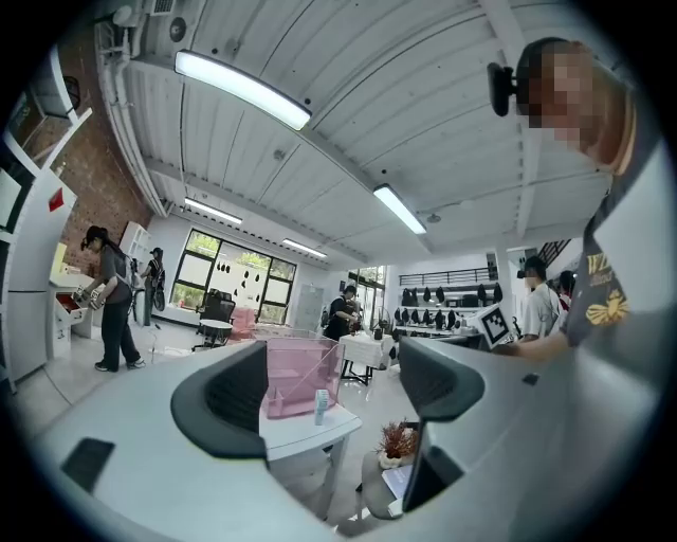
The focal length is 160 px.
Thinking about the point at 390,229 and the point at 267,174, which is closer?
the point at 267,174

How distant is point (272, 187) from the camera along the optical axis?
2375 millimetres

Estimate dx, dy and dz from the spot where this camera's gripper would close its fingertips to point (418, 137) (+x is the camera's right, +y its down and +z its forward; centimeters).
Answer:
(82.5, -140.0, 115.2)

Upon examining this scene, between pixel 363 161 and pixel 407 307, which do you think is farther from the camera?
pixel 407 307

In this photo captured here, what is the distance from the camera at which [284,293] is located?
214.36 inches

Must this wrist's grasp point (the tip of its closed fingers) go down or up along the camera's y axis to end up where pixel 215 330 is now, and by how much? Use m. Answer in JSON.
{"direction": "down", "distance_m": 0.956}

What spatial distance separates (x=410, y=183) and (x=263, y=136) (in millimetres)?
1960

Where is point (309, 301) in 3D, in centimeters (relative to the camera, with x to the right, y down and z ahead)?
(-93.6, 111.9, 519.6)

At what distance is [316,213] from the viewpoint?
2.98 metres

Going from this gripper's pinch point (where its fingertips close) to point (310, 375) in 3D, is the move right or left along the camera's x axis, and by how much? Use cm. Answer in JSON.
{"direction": "left", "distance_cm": 11.6}

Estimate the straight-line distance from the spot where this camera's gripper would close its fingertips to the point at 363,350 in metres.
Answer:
2.67

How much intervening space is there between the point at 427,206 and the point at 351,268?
11.846ft

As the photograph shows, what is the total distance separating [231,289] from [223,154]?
381.6 cm

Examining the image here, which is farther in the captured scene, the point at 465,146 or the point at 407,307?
the point at 407,307

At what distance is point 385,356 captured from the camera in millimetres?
2934

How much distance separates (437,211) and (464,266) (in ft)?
21.25

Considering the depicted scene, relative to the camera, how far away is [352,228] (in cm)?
334.1

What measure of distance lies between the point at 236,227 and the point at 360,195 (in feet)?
12.20

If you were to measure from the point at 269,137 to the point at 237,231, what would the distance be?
3532 mm

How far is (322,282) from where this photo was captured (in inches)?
249.05

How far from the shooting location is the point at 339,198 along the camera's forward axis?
2471 mm

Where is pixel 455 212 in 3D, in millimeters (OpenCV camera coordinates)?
(1958, -922, 2216)

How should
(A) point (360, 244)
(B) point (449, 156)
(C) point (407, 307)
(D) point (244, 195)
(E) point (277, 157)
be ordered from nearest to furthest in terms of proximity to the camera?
(B) point (449, 156) < (E) point (277, 157) < (D) point (244, 195) < (C) point (407, 307) < (A) point (360, 244)

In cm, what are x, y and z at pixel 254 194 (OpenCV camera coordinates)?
(-152.0, -134.7, 257.6)

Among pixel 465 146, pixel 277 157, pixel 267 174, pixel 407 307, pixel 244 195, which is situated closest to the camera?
pixel 465 146

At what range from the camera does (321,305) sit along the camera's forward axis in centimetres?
549.4

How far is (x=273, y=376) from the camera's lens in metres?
0.53
